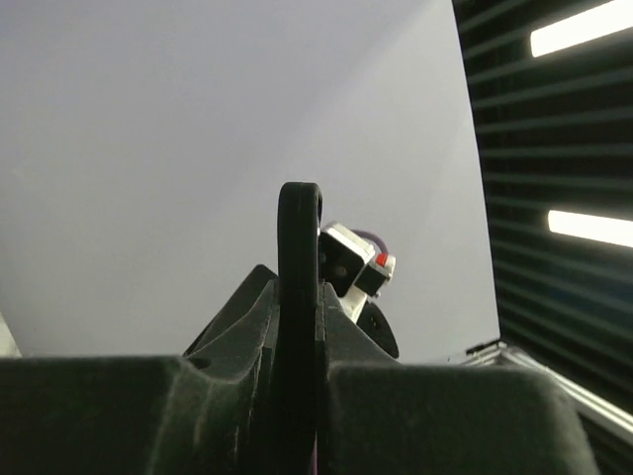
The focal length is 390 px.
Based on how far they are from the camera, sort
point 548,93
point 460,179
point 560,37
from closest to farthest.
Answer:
point 460,179, point 560,37, point 548,93

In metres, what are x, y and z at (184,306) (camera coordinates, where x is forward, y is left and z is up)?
(0.734, 0.256, -0.121)

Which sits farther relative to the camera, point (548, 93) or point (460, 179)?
point (548, 93)

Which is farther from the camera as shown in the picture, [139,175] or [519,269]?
[519,269]

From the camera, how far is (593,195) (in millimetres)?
1983

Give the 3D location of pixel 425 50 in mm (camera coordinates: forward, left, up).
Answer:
(784, -218, 390)

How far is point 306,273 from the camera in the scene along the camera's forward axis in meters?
0.120

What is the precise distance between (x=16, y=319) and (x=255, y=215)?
0.445 meters

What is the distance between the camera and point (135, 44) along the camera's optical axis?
637 millimetres

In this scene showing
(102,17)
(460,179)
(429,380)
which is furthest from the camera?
(460,179)

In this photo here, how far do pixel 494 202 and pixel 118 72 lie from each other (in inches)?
101.91

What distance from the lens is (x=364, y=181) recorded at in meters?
0.794

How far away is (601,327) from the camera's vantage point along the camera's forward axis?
2.168 meters

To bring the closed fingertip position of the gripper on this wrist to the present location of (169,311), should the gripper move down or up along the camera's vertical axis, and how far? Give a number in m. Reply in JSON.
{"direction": "down", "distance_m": 0.111}

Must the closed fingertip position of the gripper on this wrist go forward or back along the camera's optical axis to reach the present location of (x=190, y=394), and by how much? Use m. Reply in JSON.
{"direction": "back", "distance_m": 0.115}

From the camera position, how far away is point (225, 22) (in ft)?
2.198

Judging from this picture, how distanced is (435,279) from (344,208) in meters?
0.280

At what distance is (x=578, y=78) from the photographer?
1869mm

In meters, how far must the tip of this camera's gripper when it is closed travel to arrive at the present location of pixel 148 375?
0.117

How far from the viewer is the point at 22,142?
61.5 cm

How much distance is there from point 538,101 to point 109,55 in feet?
7.323

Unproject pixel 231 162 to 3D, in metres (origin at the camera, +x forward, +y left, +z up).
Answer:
(0.714, 0.161, 0.147)

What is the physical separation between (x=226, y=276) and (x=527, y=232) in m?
2.320

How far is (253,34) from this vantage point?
27.03 inches

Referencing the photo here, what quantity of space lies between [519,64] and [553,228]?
0.937 meters

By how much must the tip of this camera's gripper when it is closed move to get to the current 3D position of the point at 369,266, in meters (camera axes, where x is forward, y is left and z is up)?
(0.126, -0.042, 0.001)

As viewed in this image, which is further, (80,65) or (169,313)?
(169,313)
